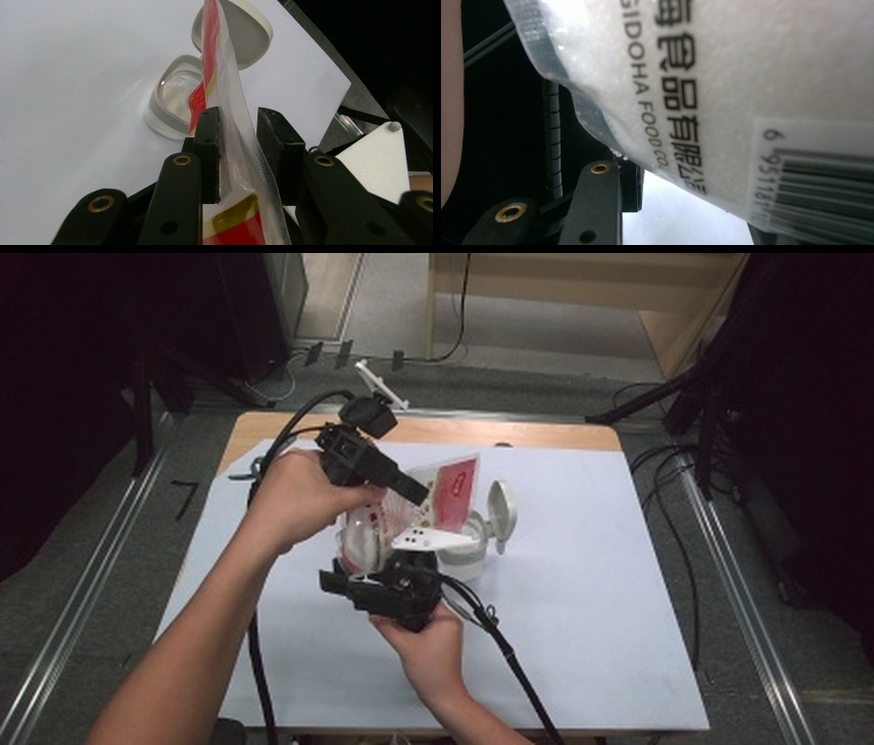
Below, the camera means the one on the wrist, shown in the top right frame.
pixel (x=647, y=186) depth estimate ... 332 millimetres
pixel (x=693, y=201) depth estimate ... 267 millimetres
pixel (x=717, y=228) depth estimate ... 227 millimetres
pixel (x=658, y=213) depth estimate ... 284 millimetres
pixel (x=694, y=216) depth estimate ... 251 millimetres
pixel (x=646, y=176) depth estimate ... 351 millimetres
